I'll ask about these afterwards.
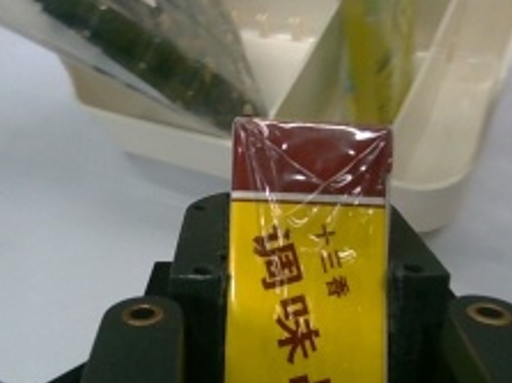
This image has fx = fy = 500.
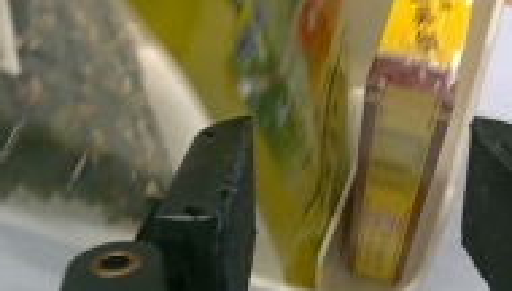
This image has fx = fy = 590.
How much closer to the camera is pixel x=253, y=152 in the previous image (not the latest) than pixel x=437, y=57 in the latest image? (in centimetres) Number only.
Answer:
7.4
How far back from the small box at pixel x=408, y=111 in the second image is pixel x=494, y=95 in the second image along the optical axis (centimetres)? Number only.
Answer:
13.7
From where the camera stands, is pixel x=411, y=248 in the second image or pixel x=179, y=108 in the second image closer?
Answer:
pixel x=411, y=248 in the second image
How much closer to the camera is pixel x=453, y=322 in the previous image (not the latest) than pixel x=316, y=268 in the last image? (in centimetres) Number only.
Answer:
14.2
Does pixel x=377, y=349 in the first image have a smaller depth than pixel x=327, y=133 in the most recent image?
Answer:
Yep
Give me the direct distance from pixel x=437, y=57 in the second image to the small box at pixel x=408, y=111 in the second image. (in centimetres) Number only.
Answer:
1.7
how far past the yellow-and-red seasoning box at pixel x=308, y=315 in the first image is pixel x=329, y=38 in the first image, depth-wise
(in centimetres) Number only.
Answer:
17.9
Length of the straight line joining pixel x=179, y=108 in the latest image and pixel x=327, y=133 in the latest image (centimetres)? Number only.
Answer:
13.3
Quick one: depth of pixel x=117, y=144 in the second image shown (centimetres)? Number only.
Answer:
22.1
